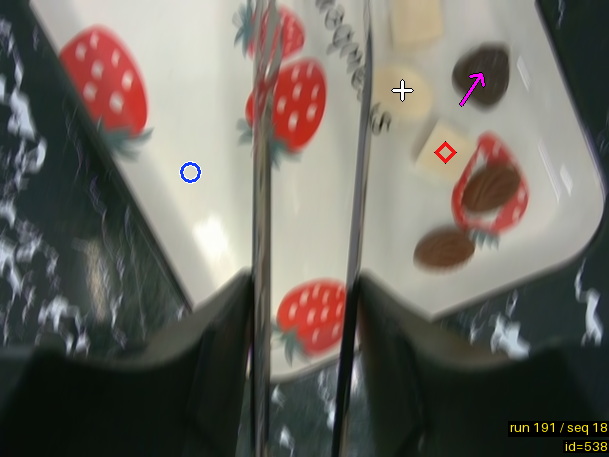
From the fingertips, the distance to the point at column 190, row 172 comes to 130 mm.
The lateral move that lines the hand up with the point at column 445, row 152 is 80 mm right.
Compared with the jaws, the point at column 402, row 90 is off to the right.
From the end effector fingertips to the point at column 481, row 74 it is 158 mm.
